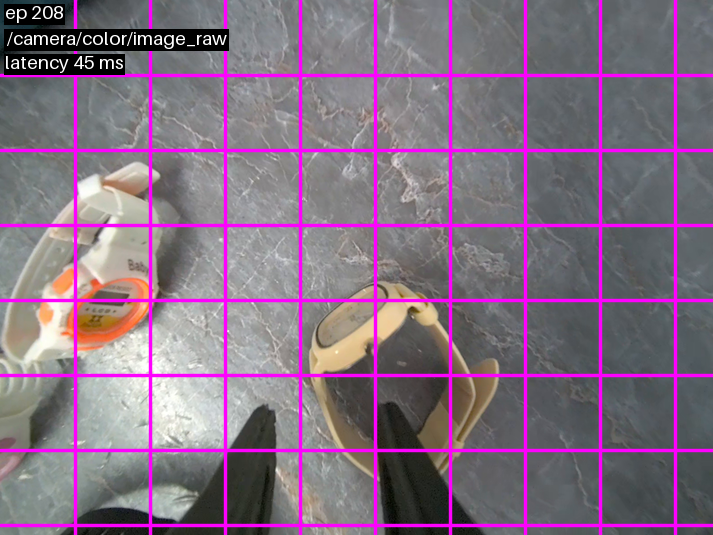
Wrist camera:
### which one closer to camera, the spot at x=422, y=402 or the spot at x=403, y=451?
The spot at x=403, y=451

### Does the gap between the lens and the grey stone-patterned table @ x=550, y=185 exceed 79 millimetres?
Yep

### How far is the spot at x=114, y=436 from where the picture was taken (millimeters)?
~112 millimetres

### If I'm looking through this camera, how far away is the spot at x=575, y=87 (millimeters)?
~131 millimetres

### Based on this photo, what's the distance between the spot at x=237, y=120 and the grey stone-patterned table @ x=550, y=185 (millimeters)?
~129 millimetres

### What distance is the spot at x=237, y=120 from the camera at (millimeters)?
~114 millimetres

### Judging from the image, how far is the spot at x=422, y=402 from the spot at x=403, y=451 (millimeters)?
~53 millimetres

